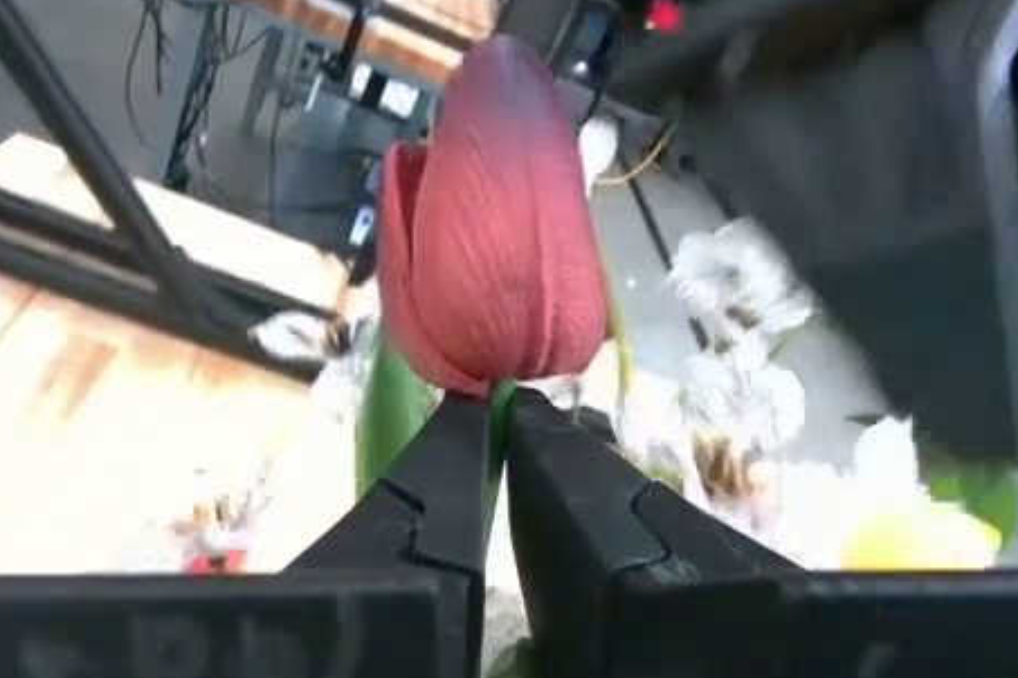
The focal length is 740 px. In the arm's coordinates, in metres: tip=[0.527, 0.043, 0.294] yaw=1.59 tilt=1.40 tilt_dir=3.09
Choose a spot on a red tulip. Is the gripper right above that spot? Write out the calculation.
Red tulip: pixel (493, 277)
Going straight down, the gripper lands at: (513, 427)
Gap right in the picture: about -0.011 m
Gap up in the picture: about 0.006 m
Picture right, in the arm's axes = (cos(yaw), sin(yaw)) = (cos(1.59), sin(1.59)) = (-0.019, 1.000)
Picture up, in the arm's axes = (-sin(yaw), cos(yaw)) = (-1.000, -0.019)
Move = gap right * picture right + gap up * picture up = -0.011 * (-0.019, 1.000) + 0.006 * (-1.000, -0.019) = (-0.006, -0.011) m
Target = tip + move = (0.527, 0.043) + (-0.006, -0.011) = (0.521, 0.032) m
Distance to move = sqrt((-0.006)^2 + (-0.011)^2) = 0.013 m
Lined up (within 0.02 m)? 0.013 < 0.02, so yes
